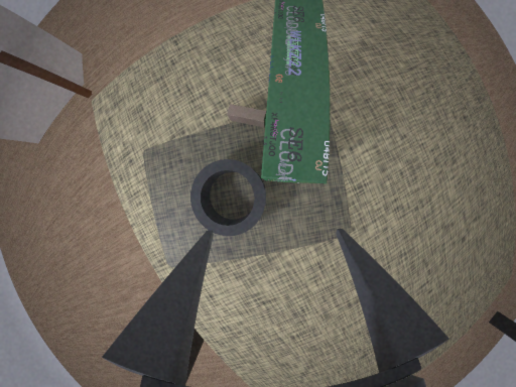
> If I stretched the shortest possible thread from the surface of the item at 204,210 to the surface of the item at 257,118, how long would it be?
0.07 meters
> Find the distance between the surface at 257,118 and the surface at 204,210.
0.15 meters
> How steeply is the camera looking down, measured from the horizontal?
86 degrees
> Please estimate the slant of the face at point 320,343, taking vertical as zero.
90 degrees
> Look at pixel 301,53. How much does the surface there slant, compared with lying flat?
0 degrees
